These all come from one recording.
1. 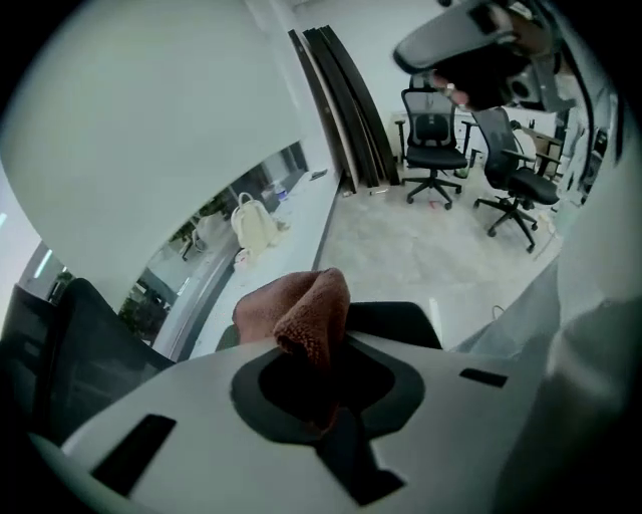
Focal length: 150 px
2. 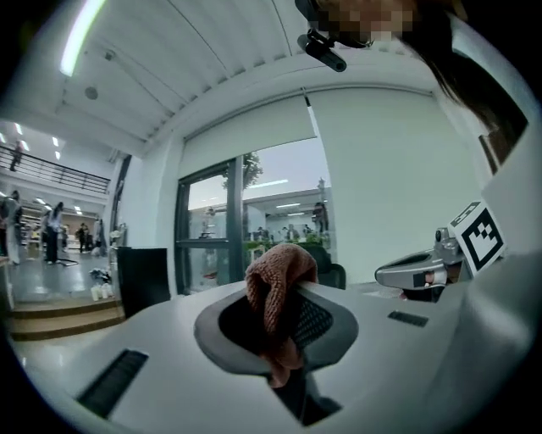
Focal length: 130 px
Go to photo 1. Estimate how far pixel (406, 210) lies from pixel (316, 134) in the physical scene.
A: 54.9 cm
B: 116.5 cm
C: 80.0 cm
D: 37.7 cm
B
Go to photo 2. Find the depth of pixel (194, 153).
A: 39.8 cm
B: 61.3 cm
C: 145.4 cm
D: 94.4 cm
C
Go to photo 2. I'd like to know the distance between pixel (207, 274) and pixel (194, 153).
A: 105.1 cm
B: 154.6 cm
B
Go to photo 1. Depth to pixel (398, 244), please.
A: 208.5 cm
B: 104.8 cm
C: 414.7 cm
B
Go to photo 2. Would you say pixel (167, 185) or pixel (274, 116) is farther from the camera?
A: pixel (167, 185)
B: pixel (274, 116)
A
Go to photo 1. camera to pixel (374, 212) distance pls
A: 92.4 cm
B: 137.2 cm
B
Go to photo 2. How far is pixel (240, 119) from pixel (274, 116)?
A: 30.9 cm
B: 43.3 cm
B
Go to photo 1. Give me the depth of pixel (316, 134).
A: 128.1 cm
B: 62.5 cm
A
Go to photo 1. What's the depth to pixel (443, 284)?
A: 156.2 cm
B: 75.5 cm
B
